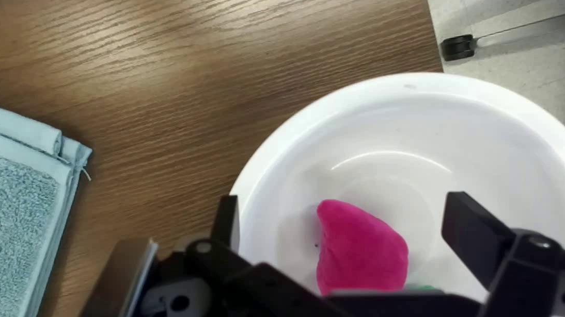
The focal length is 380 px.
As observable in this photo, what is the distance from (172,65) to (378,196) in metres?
0.165

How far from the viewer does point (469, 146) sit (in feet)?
0.705

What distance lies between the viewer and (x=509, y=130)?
187 millimetres

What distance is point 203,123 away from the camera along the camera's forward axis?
26.1cm

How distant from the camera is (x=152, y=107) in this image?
0.851 feet

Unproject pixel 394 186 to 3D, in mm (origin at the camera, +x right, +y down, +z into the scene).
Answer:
(76, 19, 256)

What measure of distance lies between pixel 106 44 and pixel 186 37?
2.14 inches

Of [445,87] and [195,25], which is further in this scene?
[195,25]

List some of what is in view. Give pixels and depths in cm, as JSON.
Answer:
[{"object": "plushy", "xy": [360, 253], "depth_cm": 21.3}]

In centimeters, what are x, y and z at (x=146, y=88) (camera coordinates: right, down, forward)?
(-9.2, -4.7, 25.7)

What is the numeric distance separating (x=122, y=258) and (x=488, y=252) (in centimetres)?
11.8

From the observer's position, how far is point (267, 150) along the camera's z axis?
0.196 m

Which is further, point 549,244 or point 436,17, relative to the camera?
point 436,17

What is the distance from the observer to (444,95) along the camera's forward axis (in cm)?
18.2

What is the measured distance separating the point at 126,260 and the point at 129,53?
0.621 feet

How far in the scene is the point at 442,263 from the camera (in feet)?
0.858

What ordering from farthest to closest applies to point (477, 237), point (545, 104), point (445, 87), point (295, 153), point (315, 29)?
1. point (545, 104)
2. point (315, 29)
3. point (295, 153)
4. point (445, 87)
5. point (477, 237)

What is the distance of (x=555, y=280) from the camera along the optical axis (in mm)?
91
